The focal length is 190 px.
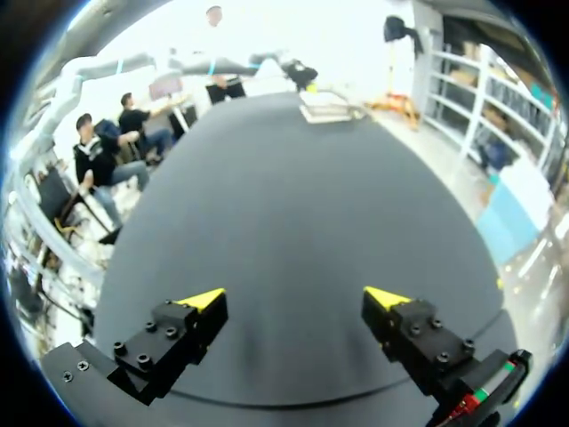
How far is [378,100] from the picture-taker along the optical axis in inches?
96.16

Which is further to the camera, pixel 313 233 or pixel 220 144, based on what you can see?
pixel 220 144

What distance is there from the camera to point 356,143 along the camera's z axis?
1.336ft

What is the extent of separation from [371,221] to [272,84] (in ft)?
8.905

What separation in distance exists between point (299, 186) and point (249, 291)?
0.187m

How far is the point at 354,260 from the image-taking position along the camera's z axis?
218mm

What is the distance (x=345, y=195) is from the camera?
0.291m

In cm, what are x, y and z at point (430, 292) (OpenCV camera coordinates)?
(16.8, 8.6, 17.6)

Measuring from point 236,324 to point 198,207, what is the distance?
0.687ft

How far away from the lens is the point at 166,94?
182.4cm

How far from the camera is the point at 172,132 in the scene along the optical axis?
2117mm

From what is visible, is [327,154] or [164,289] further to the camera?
[327,154]

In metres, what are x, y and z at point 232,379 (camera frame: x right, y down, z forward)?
(-0.062, 0.159, 0.134)

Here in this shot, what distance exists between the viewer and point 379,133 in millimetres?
447

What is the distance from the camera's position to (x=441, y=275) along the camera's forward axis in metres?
0.187

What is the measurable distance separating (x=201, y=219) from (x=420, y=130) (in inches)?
130.72

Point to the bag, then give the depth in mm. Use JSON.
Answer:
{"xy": [327, 107], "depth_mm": 495}

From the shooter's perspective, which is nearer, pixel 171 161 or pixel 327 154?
pixel 327 154
